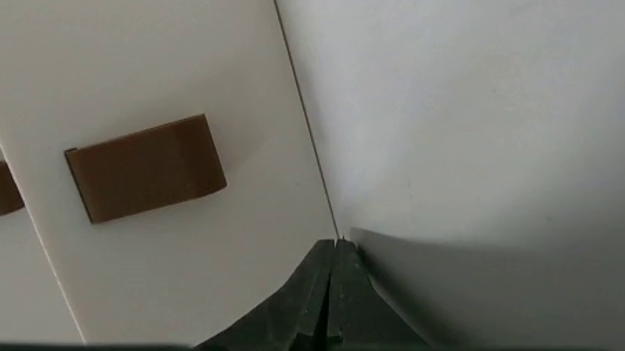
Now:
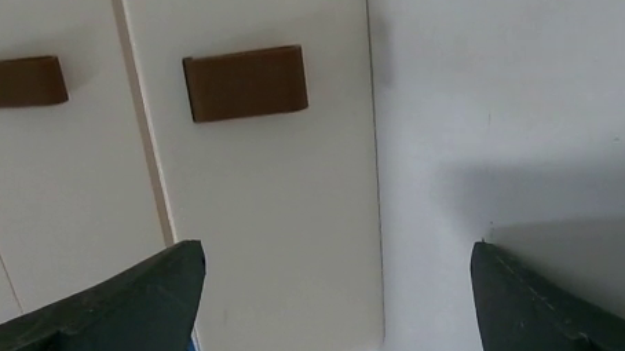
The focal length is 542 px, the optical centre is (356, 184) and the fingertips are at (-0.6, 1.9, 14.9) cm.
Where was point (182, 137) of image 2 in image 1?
[76, 242]
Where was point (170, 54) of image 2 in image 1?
[49, 149]
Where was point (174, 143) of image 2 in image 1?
[70, 251]
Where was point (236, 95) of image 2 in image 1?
[131, 186]
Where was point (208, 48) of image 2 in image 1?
[96, 135]
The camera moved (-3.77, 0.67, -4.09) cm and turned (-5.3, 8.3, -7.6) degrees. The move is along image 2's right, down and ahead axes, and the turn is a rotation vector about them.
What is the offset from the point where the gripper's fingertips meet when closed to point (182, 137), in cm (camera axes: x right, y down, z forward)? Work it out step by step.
Match in image 1: (76, 242)
Lens distortion: small
Without the rotation = (76, 242) rotated by (5.3, -8.3, 7.6) degrees = (-34, 148)
Disparity in x = -34 - 182 = -216 px
Pixels from centre = -34 - 356 = -390 px
Depth = (focal length * move right - pixels from centre * move ahead) / disparity = (542 * (-3.77) - (-390) * (-4.09)) / (-216) = (-2043.34 - 1595.1) / (-216) = -3638.44 / (-216) = 16.8 cm
Right of the camera = (x - centre x) * depth / focal length = (182 - 356) * 16.8 / 542 = -5.4 cm
Down from the camera = (y - centre y) * depth / focal length = (137 - 184) * 16.8 / 542 = -1.5 cm
From the fingertips = (right, down, depth) - fingertips = (-5.4, -1.5, 16.8) - (-0.6, 1.9, 14.9) = (-4.8, -3.4, 1.9) cm
If I closed now, would that point be between the fingertips? no
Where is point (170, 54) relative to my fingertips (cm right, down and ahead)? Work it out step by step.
Match in image 1: (49, 149)
Lens distortion: small
Without the rotation = (49, 149) rotated by (5.3, -8.3, 7.6) degrees = (-58, 41)
Disparity in x = -58 - 170 = -228 px
Pixels from centre = -58 - 356 = -414 px
Depth = (focal length * move right - pixels from centre * move ahead) / disparity = (542 * (-3.77) - (-414) * (-4.09)) / (-228) = (-2043.34 - 1693.26) / (-228) = -3736.6 / (-228) = 16.4 cm
Right of the camera = (x - centre x) * depth / focal length = (170 - 356) * 16.4 / 542 = -5.6 cm
Down from the camera = (y - centre y) * depth / focal length = (54 - 184) * 16.4 / 542 = -3.9 cm
From the fingertips = (right, down, depth) - fingertips = (-5.6, -3.9, 16.4) - (-0.6, 1.9, 14.9) = (-5.0, -5.8, 1.5) cm
If I closed now, would that point be between the fingertips? no
